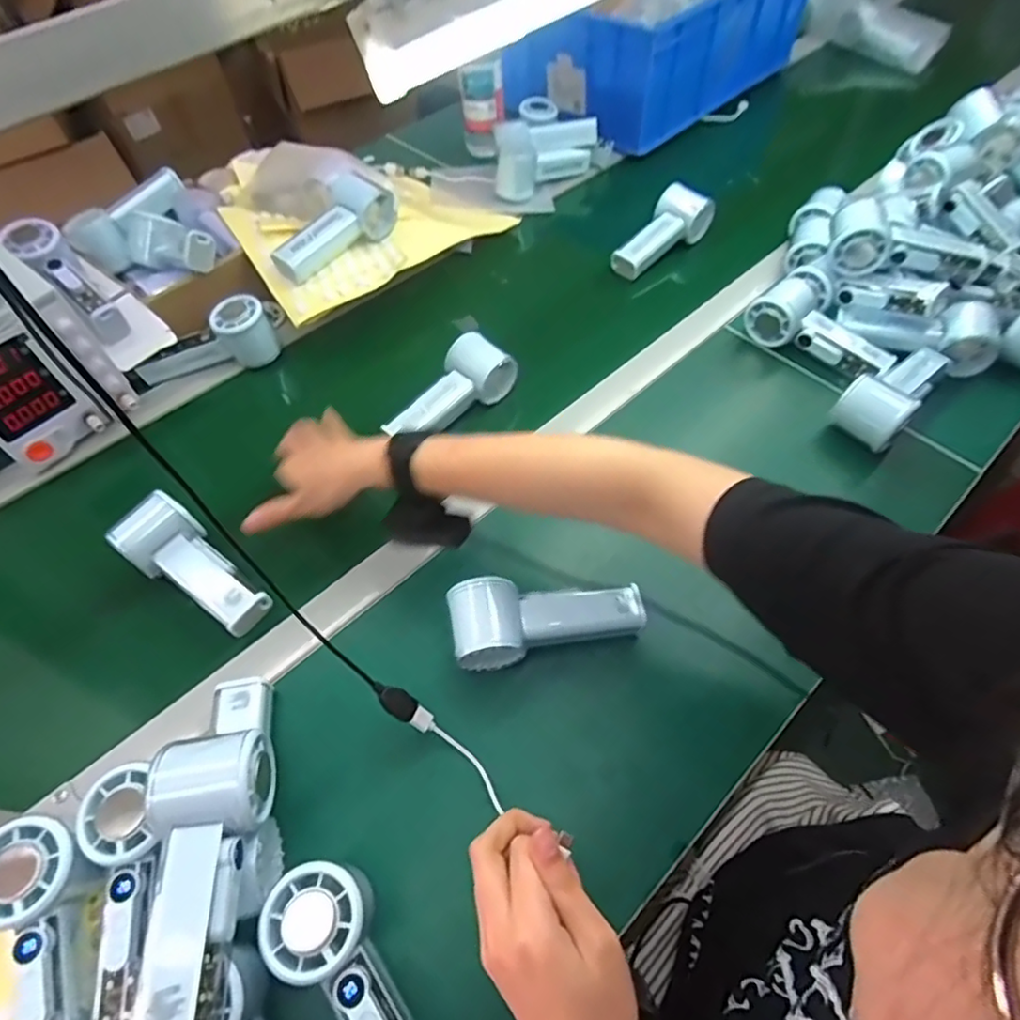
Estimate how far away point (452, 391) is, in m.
0.581
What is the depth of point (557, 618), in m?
0.439
